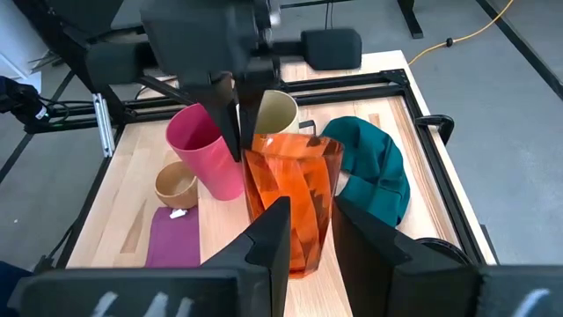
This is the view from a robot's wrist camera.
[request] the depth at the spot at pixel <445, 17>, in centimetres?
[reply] 237.5
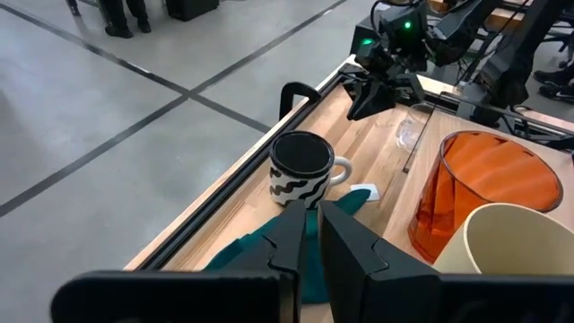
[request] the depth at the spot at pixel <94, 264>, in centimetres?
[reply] 127.0
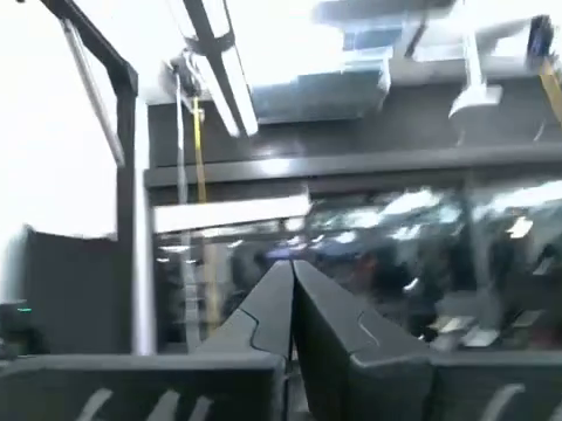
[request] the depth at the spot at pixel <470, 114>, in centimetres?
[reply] 315.5
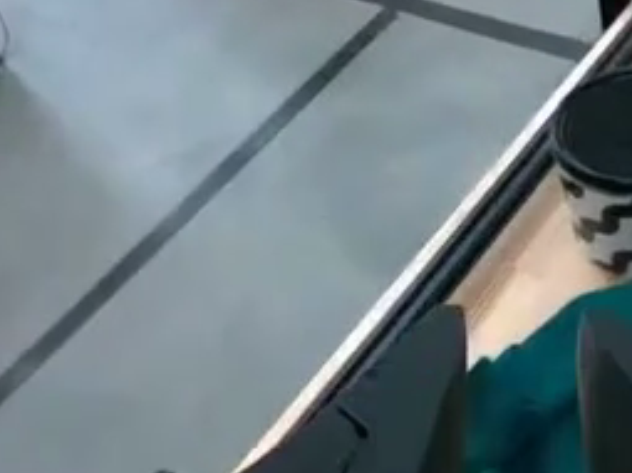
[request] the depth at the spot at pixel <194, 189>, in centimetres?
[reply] 215.9
